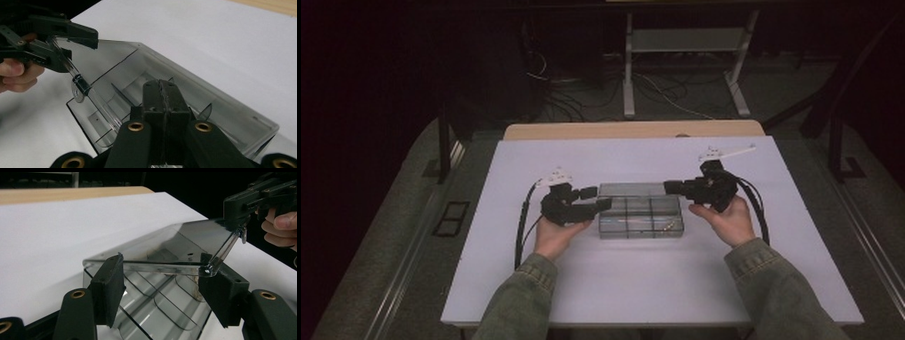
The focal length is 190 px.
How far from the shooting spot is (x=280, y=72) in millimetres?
242

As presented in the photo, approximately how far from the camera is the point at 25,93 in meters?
0.342

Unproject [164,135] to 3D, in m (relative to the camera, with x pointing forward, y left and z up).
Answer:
(0.076, -0.006, -0.020)

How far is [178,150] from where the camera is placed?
7.7 cm

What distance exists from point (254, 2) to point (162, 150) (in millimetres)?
402

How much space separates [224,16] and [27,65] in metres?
0.315

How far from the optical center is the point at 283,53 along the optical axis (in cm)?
25.9

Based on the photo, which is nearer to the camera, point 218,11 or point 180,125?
point 180,125

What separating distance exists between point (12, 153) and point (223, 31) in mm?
365

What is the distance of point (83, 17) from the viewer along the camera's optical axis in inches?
18.88

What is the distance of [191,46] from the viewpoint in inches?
12.21

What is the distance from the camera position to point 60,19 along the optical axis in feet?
0.752

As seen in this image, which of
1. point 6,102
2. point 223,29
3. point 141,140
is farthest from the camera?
point 6,102

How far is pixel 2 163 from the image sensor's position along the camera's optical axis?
10.16 inches

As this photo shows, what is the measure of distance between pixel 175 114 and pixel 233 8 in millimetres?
337

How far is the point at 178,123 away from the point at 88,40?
19.0 centimetres

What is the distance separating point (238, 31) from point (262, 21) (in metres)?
0.041

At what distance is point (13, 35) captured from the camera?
184 mm

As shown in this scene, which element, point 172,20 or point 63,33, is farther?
point 172,20

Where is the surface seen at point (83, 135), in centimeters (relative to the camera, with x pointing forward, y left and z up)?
(25.2, 8.5, -6.8)

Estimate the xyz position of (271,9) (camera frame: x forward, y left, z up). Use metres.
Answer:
(0.351, -0.219, 0.133)

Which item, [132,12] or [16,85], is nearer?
[16,85]

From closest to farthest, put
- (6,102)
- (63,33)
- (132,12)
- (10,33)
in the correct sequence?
1. (10,33)
2. (63,33)
3. (6,102)
4. (132,12)
